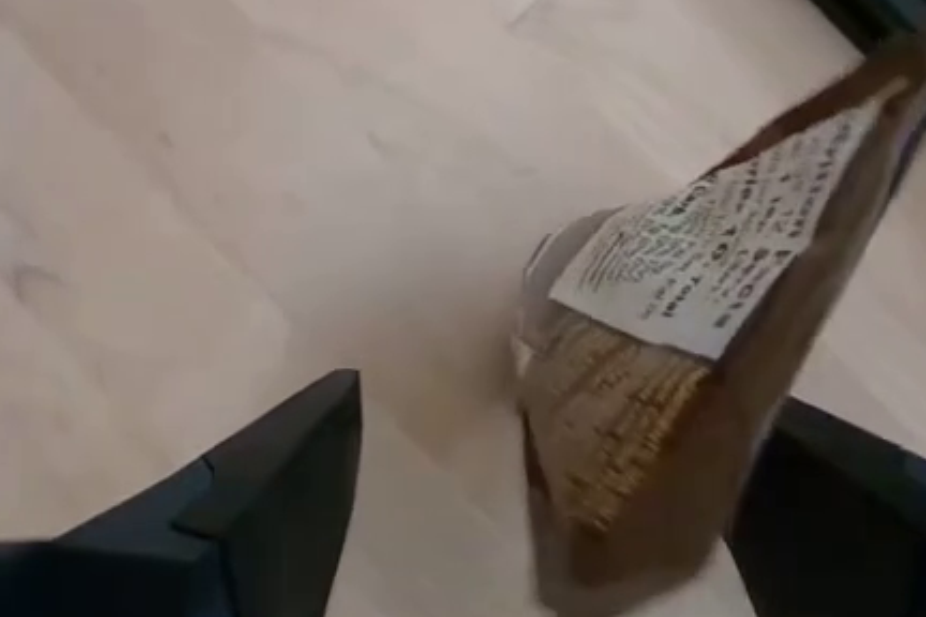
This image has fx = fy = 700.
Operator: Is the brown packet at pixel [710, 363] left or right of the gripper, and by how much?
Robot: 1.6 centimetres to the right
